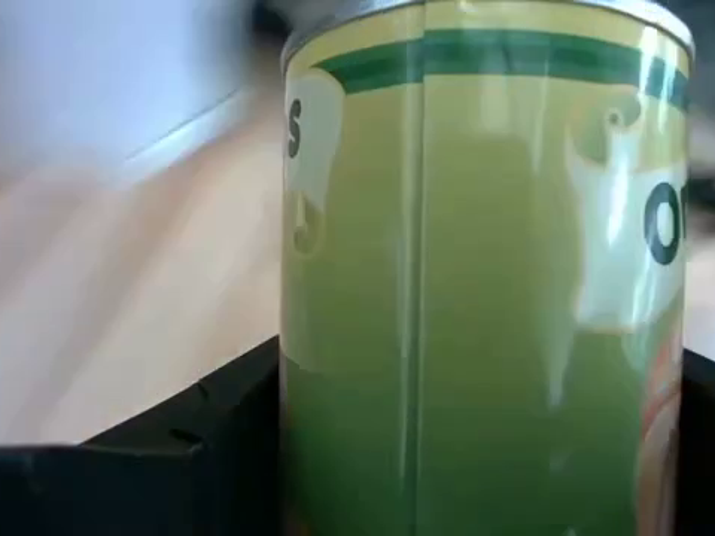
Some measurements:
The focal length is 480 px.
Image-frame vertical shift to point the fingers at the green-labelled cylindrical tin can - Up
